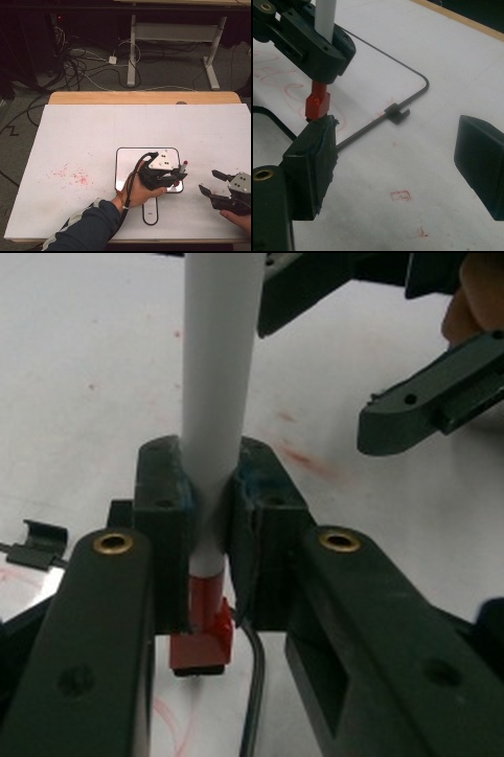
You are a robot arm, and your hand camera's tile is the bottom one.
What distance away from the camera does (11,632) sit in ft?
0.21

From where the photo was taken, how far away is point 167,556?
0.279 feet

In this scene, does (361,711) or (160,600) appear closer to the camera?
(361,711)

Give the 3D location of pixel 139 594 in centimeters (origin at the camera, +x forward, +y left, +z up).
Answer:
(6.4, 1.6, -1.3)

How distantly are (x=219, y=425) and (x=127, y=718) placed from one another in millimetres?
60

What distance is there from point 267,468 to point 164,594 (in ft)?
0.12

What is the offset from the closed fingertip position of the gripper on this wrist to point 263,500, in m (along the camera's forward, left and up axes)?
(-0.017, -0.015, -0.004)

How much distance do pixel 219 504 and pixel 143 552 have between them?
0.118 ft

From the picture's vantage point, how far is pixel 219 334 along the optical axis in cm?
7.9

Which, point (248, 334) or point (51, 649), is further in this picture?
point (248, 334)

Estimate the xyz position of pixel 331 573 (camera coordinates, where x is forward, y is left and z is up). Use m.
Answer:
(0.073, -0.012, -0.011)

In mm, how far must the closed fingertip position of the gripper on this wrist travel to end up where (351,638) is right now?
56

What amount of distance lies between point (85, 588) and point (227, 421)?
0.04m

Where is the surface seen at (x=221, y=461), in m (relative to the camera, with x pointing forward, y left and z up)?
(0.098, 0.007, 0.009)

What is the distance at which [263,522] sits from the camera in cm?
8.8

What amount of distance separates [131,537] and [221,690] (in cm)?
15.0

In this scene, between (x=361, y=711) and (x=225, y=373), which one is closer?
(x=361, y=711)

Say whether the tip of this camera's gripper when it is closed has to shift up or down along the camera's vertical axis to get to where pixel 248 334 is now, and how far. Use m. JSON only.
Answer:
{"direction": "up", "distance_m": 0.026}

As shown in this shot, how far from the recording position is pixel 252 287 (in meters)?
0.08

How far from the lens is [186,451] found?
9.8cm

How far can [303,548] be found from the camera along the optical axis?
81 mm

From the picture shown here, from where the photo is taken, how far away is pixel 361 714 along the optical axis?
2.39 inches

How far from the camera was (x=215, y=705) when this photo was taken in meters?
0.20

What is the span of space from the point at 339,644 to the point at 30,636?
0.05m
